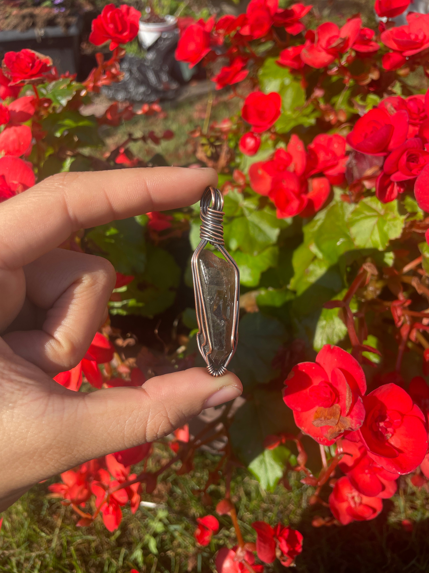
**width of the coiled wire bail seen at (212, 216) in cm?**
0.7cm

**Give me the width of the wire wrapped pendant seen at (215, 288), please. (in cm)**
1.5cm

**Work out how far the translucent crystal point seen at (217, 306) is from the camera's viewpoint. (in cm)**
19.0cm

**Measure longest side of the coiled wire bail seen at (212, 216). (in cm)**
2.0cm

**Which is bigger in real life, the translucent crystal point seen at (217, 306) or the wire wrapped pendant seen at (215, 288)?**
the wire wrapped pendant

